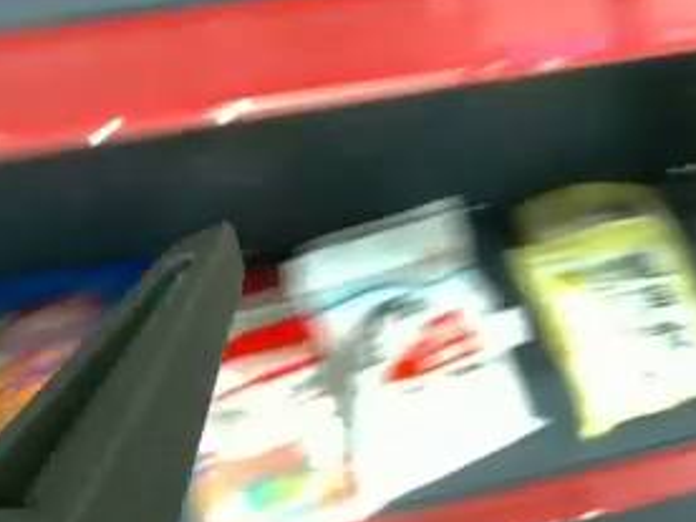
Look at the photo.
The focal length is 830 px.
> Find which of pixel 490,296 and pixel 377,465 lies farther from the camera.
pixel 490,296
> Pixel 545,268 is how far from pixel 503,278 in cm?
4.5
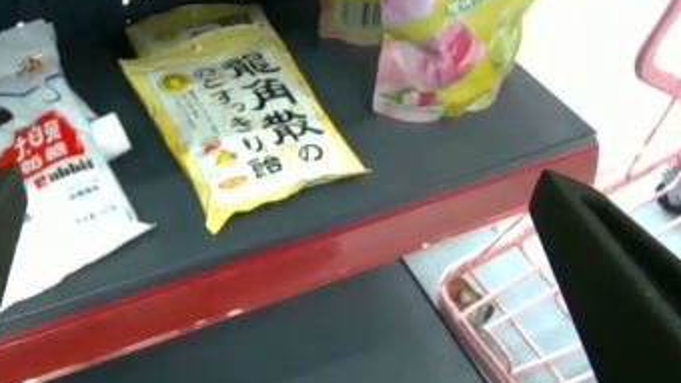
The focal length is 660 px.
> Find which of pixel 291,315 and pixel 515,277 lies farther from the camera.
pixel 515,277
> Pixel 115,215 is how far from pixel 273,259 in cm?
11.5
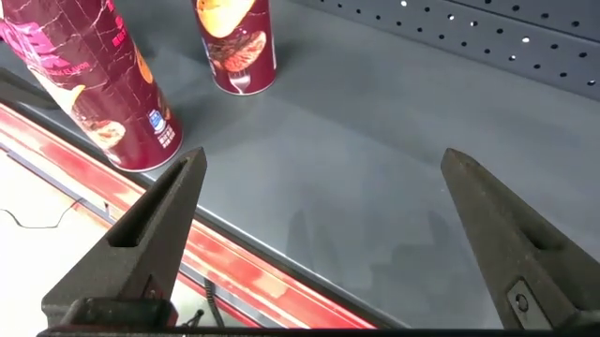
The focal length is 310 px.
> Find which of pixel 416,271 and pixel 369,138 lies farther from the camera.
pixel 369,138
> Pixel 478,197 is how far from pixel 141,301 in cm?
9.7
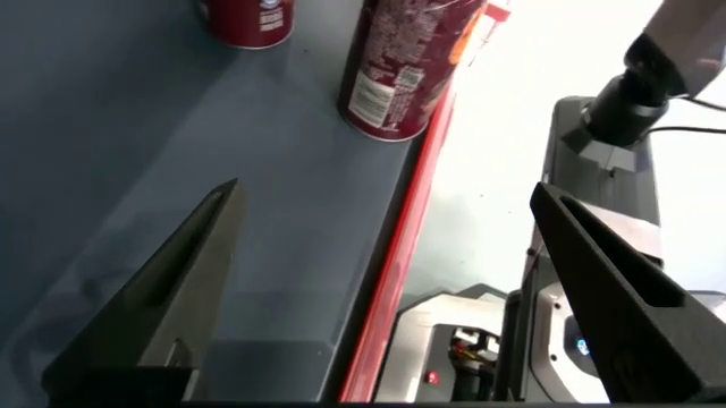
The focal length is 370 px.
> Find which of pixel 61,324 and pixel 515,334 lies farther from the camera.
pixel 515,334
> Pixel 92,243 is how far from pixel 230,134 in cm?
9.2
